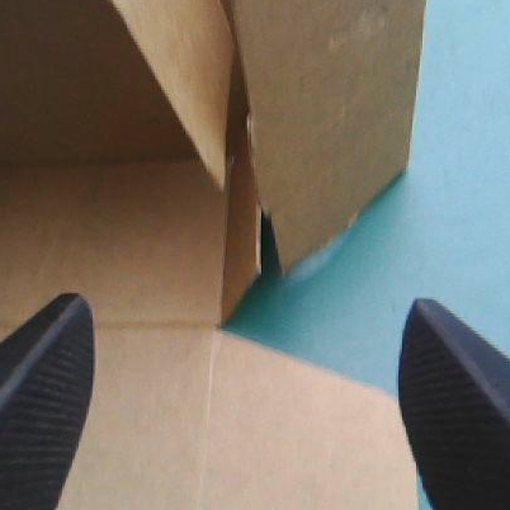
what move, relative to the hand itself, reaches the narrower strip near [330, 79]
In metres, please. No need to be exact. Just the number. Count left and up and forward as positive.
(-0.03, 0.02, 0.14)
